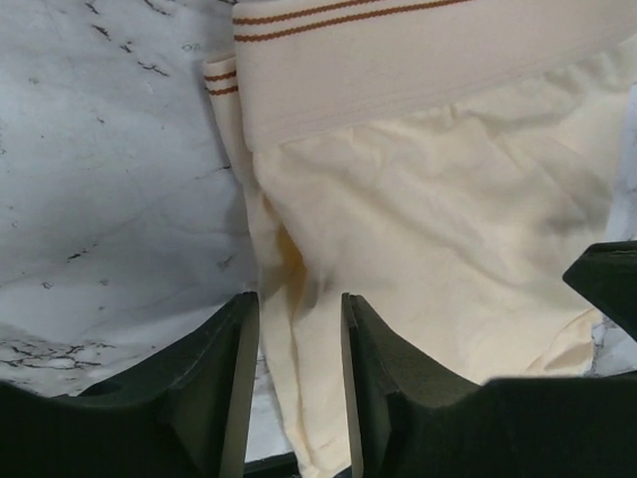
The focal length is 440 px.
quick check: the point at column 567, row 383 or the point at column 382, row 299 closer to cam?
The point at column 567, row 383
The point at column 70, row 178 or the point at column 568, row 103, farther from camera?
The point at column 568, row 103
At what distance from the camera does the point at column 240, row 34 appear?
103 mm
What depth would a depth sensor at the camera report for the point at column 266, row 425?
198 mm
Camera distance of the point at column 551, row 109?
168 mm
